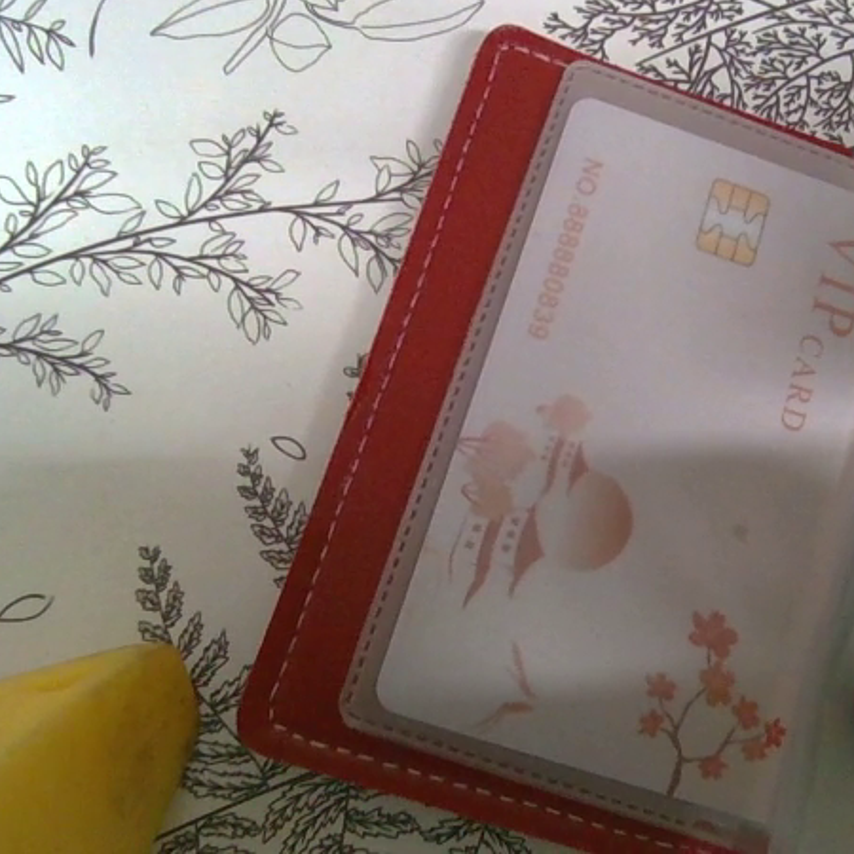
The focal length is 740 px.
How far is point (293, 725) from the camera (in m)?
0.091
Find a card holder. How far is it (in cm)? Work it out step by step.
Position in the image: (359, 701)
Opposite edges: (363, 381), (850, 558)
Apparent size = sqrt((850 - 363)^2 + (558 - 381)^2) = 518 px
Real size ≈ 6.8 cm
Distance = focal length * real size / apparent size = 740 * 6.8 / 518 = 9.7 cm
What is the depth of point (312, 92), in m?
0.112
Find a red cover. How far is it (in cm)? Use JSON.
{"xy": [291, 722], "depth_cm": 9.1}
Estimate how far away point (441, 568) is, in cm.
9.3
